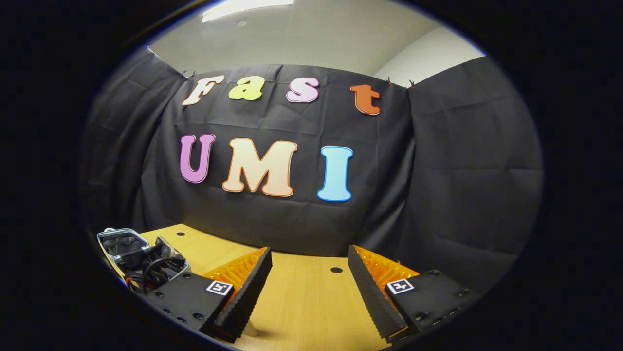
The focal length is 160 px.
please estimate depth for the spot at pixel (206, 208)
71.2 centimeters.
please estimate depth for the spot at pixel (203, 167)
69.8 centimeters.
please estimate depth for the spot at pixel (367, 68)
176.4 centimeters.
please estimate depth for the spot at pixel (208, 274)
7.5 centimeters.
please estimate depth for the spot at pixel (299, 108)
81.7 centimeters.
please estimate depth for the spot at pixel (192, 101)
72.6 centimeters.
